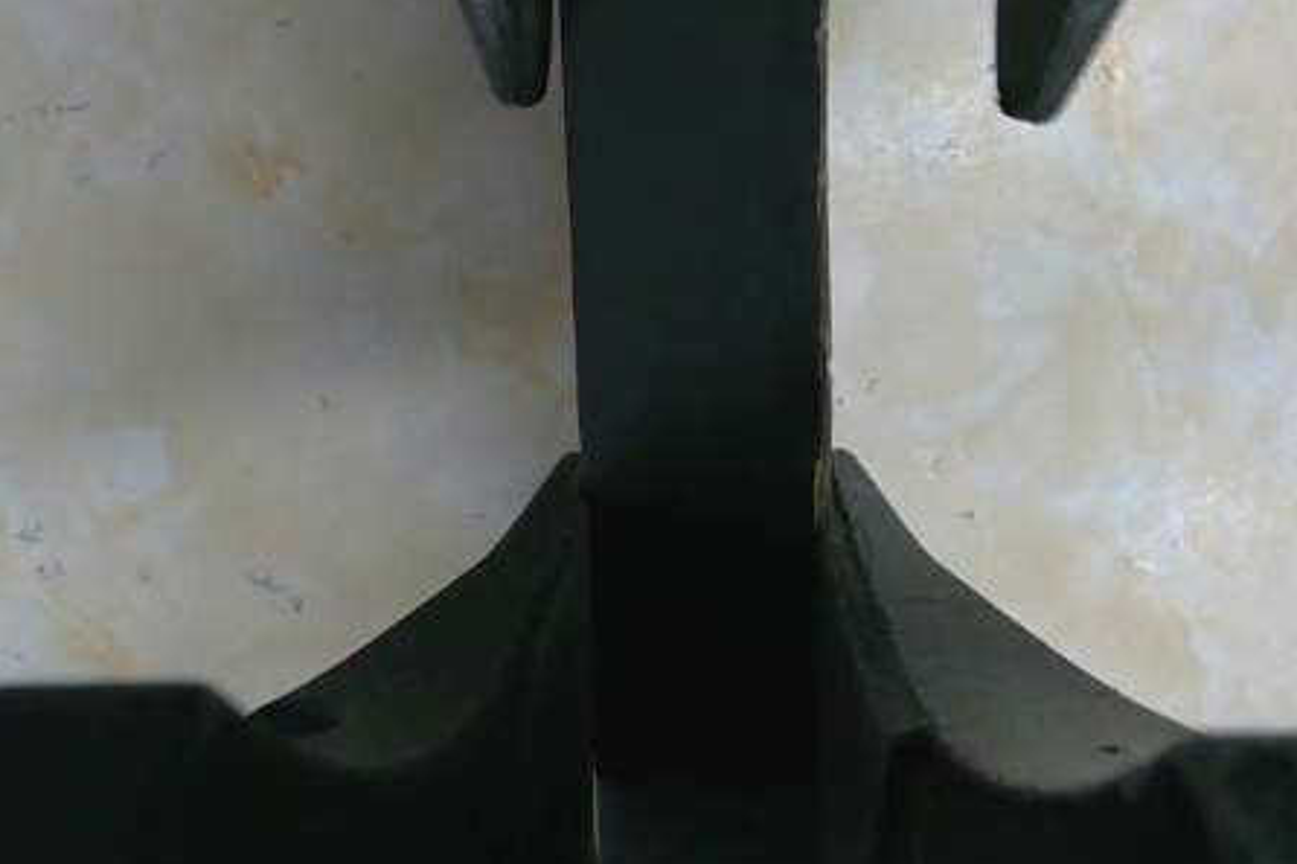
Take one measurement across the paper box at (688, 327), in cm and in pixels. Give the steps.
True span ≈ 2.4 cm
Edges: (577, 327), (827, 327)
Apparent span = 827 - 577 = 250 px
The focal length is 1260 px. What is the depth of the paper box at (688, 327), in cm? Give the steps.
Distance from the camera = focal length × true span / apparent span = 1260 × 2.4 / 250 = 12.1 cm
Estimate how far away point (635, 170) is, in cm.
11.7
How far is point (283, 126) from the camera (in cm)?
20.5
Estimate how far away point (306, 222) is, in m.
0.208
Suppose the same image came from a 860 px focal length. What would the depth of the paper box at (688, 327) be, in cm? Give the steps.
Distance from the camera = focal length × true span / apparent span = 860 × 2.4 / 250 = 8.3 cm
